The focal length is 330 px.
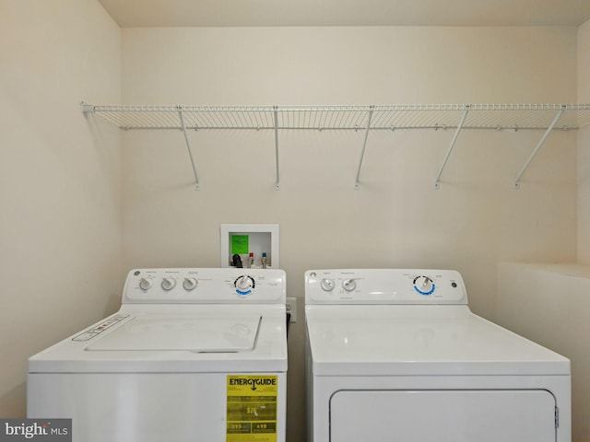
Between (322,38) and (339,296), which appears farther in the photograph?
(322,38)

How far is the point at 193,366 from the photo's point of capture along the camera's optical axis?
0.94m

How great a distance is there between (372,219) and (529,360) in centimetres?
100

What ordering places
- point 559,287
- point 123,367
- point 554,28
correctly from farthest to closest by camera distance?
1. point 554,28
2. point 559,287
3. point 123,367

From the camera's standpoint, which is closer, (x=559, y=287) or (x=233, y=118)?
(x=559, y=287)

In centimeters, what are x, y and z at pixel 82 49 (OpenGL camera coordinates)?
(-97, 78, -150)

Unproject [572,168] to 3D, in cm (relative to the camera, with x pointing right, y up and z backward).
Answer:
(155, 29, -183)

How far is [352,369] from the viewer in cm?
96

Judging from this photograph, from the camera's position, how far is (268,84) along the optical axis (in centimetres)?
182

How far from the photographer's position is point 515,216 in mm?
1838

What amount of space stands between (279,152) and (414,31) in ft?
3.29

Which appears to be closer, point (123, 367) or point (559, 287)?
point (123, 367)

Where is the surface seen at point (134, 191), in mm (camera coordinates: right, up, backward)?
(-900, 168, -1841)

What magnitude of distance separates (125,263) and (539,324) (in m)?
2.14

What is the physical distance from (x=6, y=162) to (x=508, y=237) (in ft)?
7.54

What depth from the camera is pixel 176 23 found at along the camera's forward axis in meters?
1.80

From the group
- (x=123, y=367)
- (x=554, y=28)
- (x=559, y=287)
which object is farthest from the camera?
(x=554, y=28)

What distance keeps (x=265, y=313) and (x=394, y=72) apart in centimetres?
146

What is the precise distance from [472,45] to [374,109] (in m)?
0.83

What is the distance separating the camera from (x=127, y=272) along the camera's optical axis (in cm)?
185

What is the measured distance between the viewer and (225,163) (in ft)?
6.03

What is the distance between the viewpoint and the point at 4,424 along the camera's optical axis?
103 centimetres

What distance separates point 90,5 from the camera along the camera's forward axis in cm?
156
